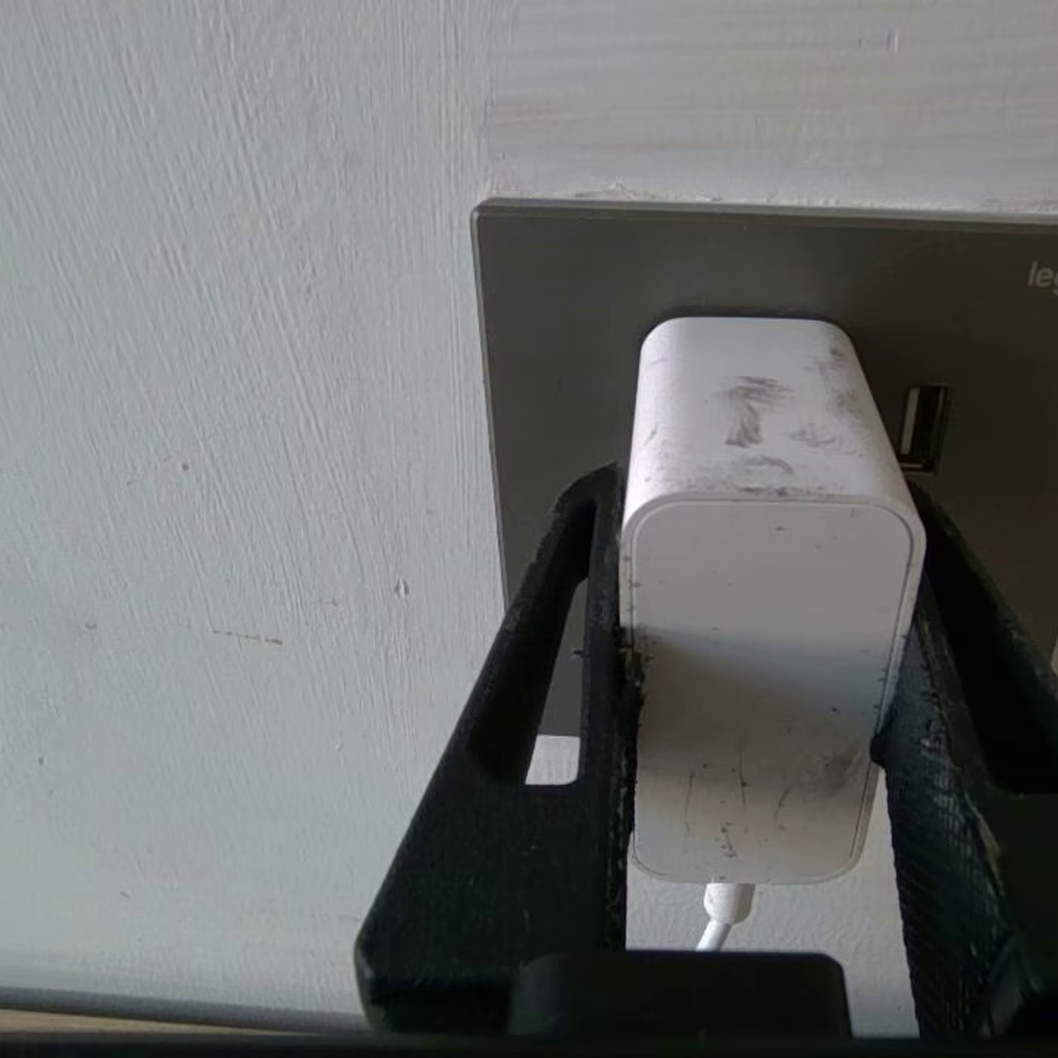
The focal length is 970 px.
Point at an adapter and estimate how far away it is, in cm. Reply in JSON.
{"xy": [769, 588], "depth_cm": 9.6}
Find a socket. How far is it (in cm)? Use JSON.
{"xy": [1044, 381], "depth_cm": 13.2}
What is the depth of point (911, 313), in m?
0.129
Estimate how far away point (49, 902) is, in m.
0.218
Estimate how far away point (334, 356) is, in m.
0.147
